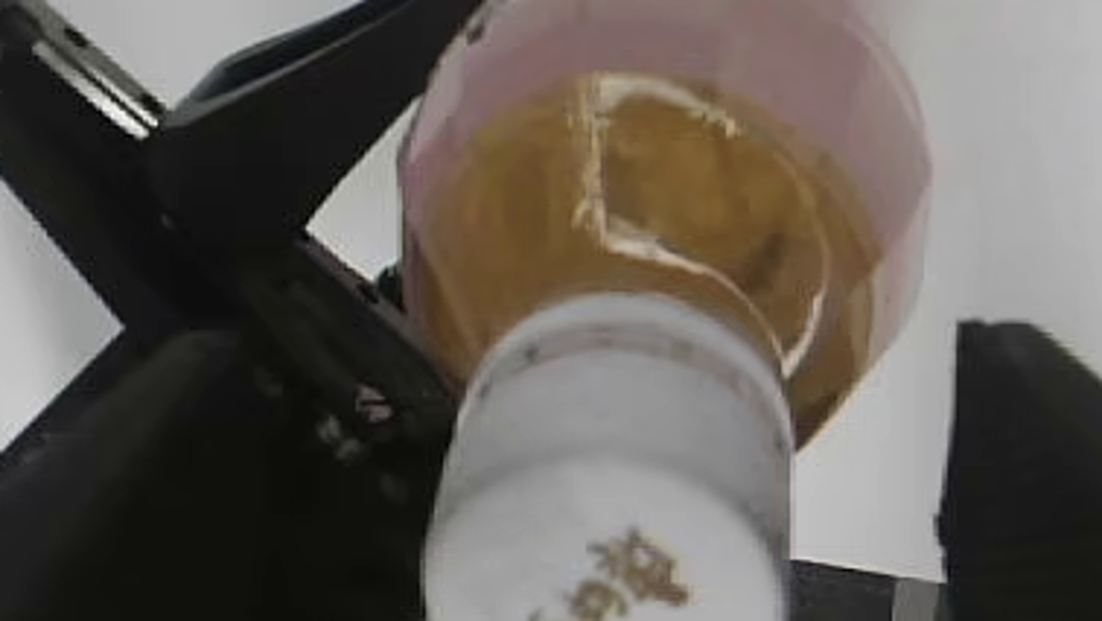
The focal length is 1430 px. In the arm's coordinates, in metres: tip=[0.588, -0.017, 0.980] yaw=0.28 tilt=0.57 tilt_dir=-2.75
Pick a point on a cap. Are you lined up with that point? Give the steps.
Cap: pixel (610, 514)
Where the gripper would land: (602, 433)
Gap right in the image ≈ 0.005 m
Gap up in the image ≈ -0.002 m
Image right, in the arm's axes = (cos(yaw), sin(yaw)) = (cos(0.28), sin(0.28)) = (0.961, 0.276)
Image up, in the arm's axes = (-sin(yaw), cos(yaw)) = (-0.276, 0.961)
Move = gap right × image right + gap up × image up = 0.005 × (0.961, 0.276) + (-0.002) × (-0.276, 0.961) = (0.005, -0.001) m
Goal = tip + move = (0.588, -0.017) + (0.005, -0.001) = (0.593, -0.018) m
Length of the move = √(0.005² + (-0.001)²) = 0.005 m
Lined up (within 0.02 m)? 0.005 < 0.02, so yes
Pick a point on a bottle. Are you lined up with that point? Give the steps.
Bottle: pixel (698, 132)
Where the gripper would land: (602, 433)
Gap right in the image ≈ -0.009 m (measured in the arm's xy plane; from this camera angle, the point appears right of the landing spot)
Gap up in the image ≈ 0.011 m
Image right, in the arm's axes = (cos(yaw), sin(yaw)) = (cos(0.28), sin(0.28)) = (0.961, 0.276)
Image up, in the arm's axes = (-sin(yaw), cos(yaw)) = (-0.276, 0.961)
Move = gap right × image right + gap up × image up = -0.009 × (0.961, 0.276) + 0.011 × (-0.276, 0.961) = (-0.012, 0.008) m
Goal = tip + move = (0.588, -0.017) + (-0.012, 0.008) = (0.576, -0.009) m
Length of the move = √((-0.012)² + 0.008²) = 0.014 m
Lined up (within 0.02 m)? 0.014 < 0.02, so yes
